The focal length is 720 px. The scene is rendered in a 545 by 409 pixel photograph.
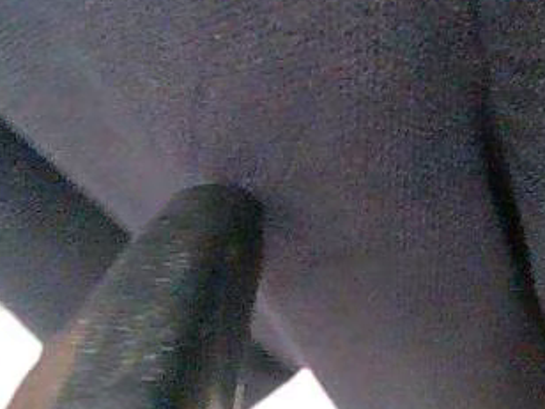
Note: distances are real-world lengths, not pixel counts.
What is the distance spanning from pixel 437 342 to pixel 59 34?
0.070 m

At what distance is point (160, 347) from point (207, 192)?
31mm

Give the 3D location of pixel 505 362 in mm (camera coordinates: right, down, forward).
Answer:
(38, 26, 113)

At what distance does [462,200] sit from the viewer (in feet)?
0.289

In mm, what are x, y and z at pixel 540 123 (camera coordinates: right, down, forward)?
(28, -8, 70)

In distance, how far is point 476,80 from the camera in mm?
74

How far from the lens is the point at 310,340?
12.5cm

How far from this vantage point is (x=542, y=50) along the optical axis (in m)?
0.064

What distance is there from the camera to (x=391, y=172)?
0.281ft

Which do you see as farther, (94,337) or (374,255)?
(374,255)

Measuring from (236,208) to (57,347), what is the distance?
0.102ft

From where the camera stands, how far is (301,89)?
0.261ft

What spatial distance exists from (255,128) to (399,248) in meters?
0.025

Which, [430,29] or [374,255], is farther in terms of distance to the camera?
[374,255]

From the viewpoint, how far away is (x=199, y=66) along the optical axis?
0.085 meters

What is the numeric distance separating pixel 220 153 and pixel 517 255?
4.3 centimetres

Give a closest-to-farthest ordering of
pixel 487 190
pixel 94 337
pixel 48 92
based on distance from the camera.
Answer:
pixel 94 337 → pixel 487 190 → pixel 48 92

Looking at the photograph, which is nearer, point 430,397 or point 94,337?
point 94,337

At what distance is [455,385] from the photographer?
4.70 inches

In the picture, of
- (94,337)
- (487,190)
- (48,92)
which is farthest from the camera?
(48,92)

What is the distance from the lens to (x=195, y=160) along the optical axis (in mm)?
102

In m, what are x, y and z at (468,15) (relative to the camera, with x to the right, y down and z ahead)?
(0.019, -0.018, 0.066)
